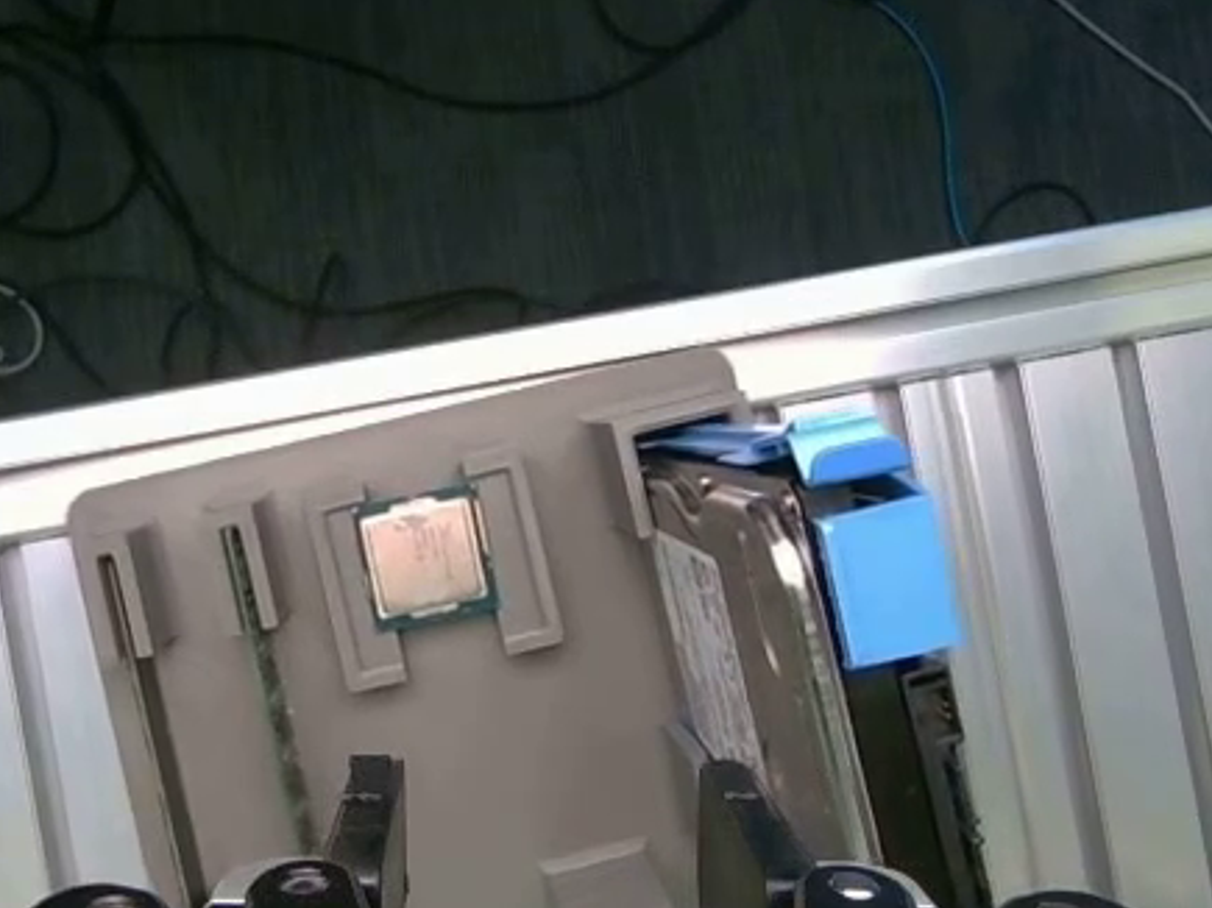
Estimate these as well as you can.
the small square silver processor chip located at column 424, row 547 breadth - 3.5 cm
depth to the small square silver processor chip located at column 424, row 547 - 31.9 cm
